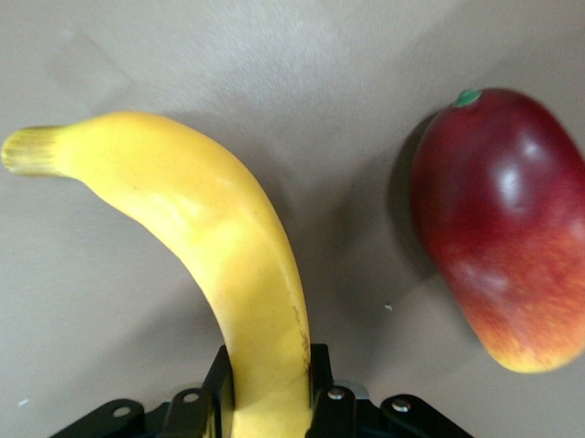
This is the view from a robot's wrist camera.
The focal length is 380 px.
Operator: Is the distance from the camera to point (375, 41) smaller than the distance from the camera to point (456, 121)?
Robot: nope
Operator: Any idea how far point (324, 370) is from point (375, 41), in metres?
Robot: about 0.131 meters
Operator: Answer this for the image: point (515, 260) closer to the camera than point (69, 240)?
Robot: yep
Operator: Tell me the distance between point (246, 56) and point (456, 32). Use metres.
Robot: about 0.087 meters
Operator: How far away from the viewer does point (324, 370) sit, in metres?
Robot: about 0.135 meters
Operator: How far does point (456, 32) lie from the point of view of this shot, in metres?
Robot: about 0.153 meters
